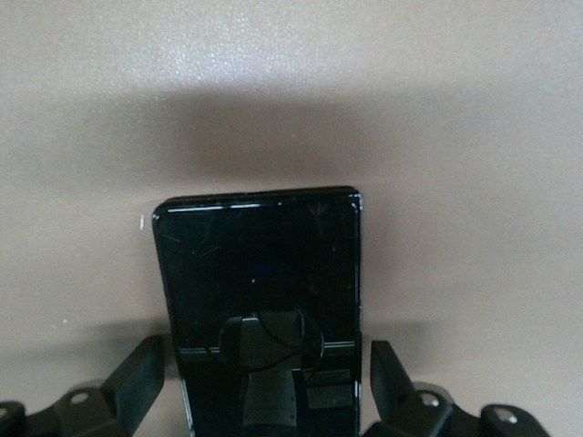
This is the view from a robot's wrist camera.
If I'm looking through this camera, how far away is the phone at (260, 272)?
12.3 centimetres.
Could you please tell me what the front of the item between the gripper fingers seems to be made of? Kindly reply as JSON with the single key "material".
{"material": "glass"}
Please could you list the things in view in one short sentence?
A shiny black phone and two black gripper fingers are in view over a pale beige surface.
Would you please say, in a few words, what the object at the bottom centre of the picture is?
A black smartphone
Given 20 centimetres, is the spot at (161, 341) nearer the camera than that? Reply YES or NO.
YES.
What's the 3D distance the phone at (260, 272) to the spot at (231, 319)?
2.1 centimetres.
